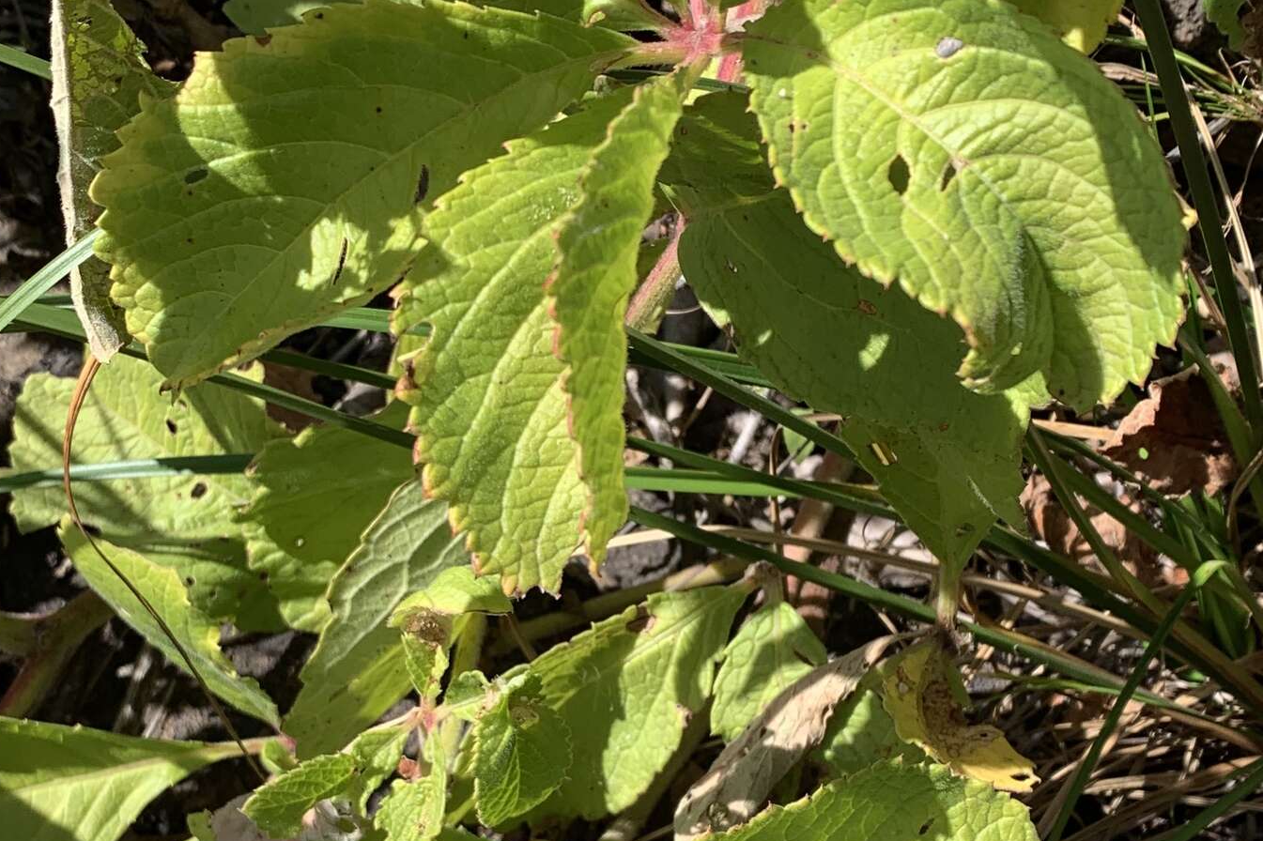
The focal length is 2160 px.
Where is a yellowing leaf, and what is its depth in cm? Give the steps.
Pixel: (975, 175)
Edge pixels: (778, 1), (1156, 344)
Span in the image = sqrt((1156 - 778)**2 + (344 - 1)**2) = 510 px
Physical span ~ 6.8 cm
Depth = focal length * physical span / span in the image = 2160 * 6.8 / 510 = 28.8 cm
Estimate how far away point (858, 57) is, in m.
0.29
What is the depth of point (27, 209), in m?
0.57
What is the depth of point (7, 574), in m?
0.55
